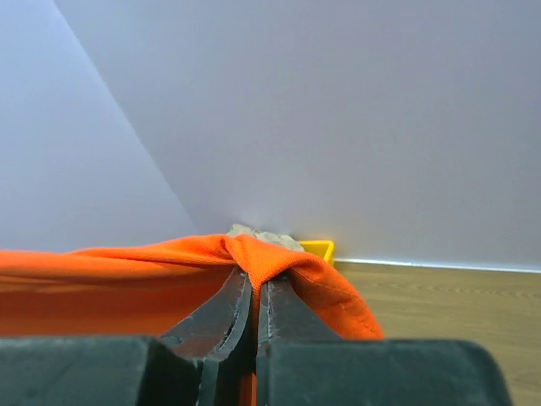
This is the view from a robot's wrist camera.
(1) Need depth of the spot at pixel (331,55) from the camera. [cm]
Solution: Approximately 69.7 centimeters.
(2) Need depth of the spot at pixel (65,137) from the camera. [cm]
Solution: The camera is 90.7 centimeters from the spot at pixel (65,137).
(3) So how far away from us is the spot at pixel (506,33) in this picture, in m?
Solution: Approximately 0.559 meters.
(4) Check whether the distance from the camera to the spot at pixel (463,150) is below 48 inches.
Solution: Yes
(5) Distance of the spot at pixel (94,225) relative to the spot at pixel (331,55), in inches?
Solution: approx 26.4 inches
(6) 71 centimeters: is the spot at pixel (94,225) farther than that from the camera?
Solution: Yes
